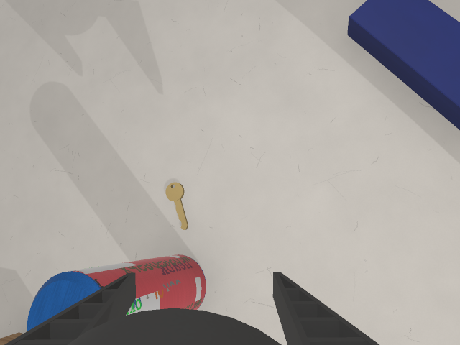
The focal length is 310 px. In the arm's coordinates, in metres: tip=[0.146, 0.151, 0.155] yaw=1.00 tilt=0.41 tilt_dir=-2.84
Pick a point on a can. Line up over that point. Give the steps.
Can: pixel (152, 286)
Spot straight below the gripper: (262, 260)
Error right in the picture: about -0.053 m
Error up in the picture: about -0.009 m
Picture right, in the arm's axes = (cos(yaw), sin(yaw)) = (cos(1.00), sin(1.00)) = (0.540, 0.841)
Picture up, in the arm's axes = (-sin(yaw), cos(yaw)) = (-0.841, 0.540)
Move = error right * picture right + error up * picture up = -0.053 * (0.540, 0.841) + (-0.009) * (-0.841, 0.540) = (-0.021, -0.049) m
Goal = tip + move = (0.146, 0.151) + (-0.021, -0.049) = (0.125, 0.102) m
Distance to move = sqrt((-0.021)^2 + (-0.049)^2) = 0.053 m
Lined up to begin with (within 0.02 m)? 0.053 >= 0.02, so no
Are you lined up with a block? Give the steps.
Block: pixel (414, 48)
Spot straight below the gripper: (262, 260)
Error right in the picture: about 0.124 m
Error up in the picture: about 0.157 m
Picture right, in the arm's axes = (cos(yaw), sin(yaw)) = (cos(1.00), sin(1.00)) = (0.540, 0.841)
Picture up, in the arm's axes = (-sin(yaw), cos(yaw)) = (-0.841, 0.540)
Move = error right * picture right + error up * picture up = 0.124 * (0.540, 0.841) + 0.157 * (-0.841, 0.540) = (-0.065, 0.189) m
Goal = tip + move = (0.146, 0.151) + (-0.065, 0.189) = (0.081, 0.340) m
Distance to move = sqrt((-0.065)^2 + 0.189^2) = 0.200 m
Lined up (within 0.02 m)? 0.200 >= 0.02, so no
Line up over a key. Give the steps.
Key: pixel (177, 198)
Spot straight below the gripper: (262, 260)
Error right in the picture: about -0.080 m
Error up in the picture: about 0.056 m
Picture right, in the arm's axes = (cos(yaw), sin(yaw)) = (cos(1.00), sin(1.00)) = (0.540, 0.841)
Picture up, in the arm's axes = (-sin(yaw), cos(yaw)) = (-0.841, 0.540)
Move = error right * picture right + error up * picture up = -0.080 * (0.540, 0.841) + 0.056 * (-0.841, 0.540) = (-0.090, -0.037) m
Goal = tip + move = (0.146, 0.151) + (-0.090, -0.037) = (0.056, 0.114) m
Distance to move = sqrt((-0.090)^2 + (-0.037)^2) = 0.097 m
Lined up to begin with (within 0.02 m)? 0.097 >= 0.02, so no
